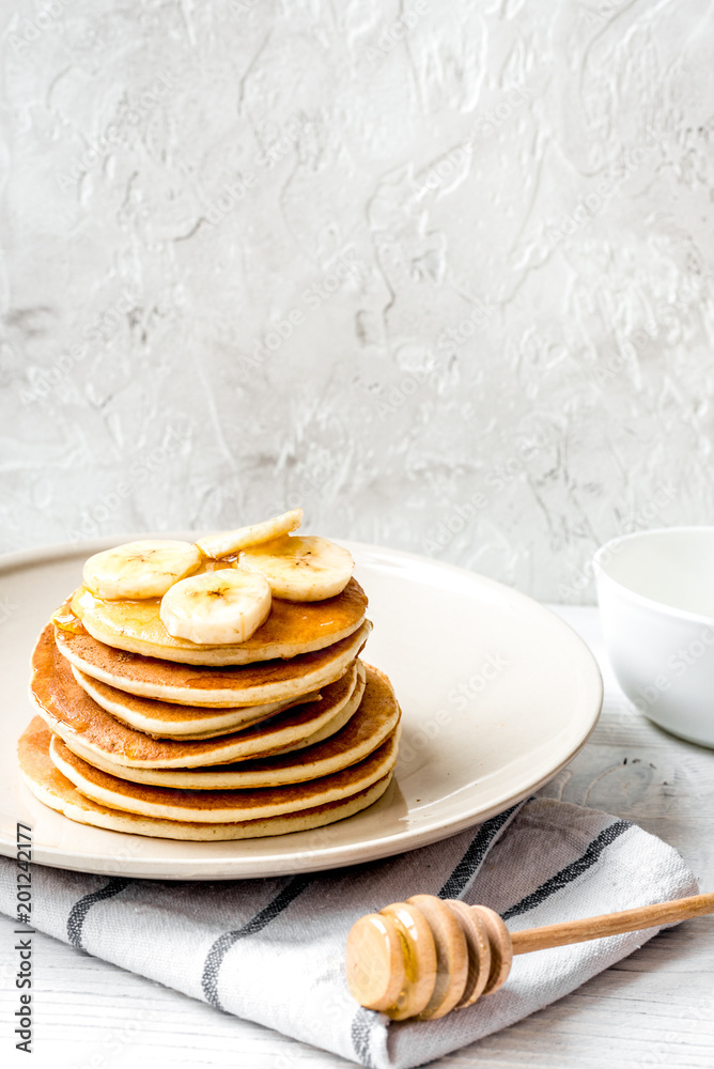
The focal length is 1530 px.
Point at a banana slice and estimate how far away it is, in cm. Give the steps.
Location: (140, 569)
Endpoints: (84, 581), (200, 555)
Size in pixels = √((200 − 84)² + (581 − 555)²) = 119 px
True size ≈ 3.5 cm
Depth = focal length × true size / size in pixels = 1530 × 3.5 / 119 = 45.0 cm
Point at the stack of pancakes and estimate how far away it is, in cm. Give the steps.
Location: (208, 719)
Endpoints: (32, 723), (398, 719)
Size in pixels = √((398 − 32)² + (723 − 719)²) = 366 px
True size ≈ 10.3 cm
Depth = focal length × true size / size in pixels = 1530 × 10.3 / 366 = 43.1 cm
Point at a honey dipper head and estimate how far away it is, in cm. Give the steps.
Location: (425, 957)
Endpoints: (346, 970), (509, 944)
Size in pixels = √((509 − 346)² + (970 − 944)²) = 165 px
True size ≈ 4.0 cm
Depth = focal length × true size / size in pixels = 1530 × 4.0 / 165 = 37.1 cm
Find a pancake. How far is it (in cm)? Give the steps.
Location: (166, 829)
Endpoints: (25, 780), (371, 803)
Size in pixels = √((371 − 25)² + (803 − 780)²) = 347 px
True size ≈ 9.9 cm
Depth = focal length × true size / size in pixels = 1530 × 9.9 / 347 = 43.7 cm
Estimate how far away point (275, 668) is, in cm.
42.7
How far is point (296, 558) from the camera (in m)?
0.462
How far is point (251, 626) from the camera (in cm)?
42.2
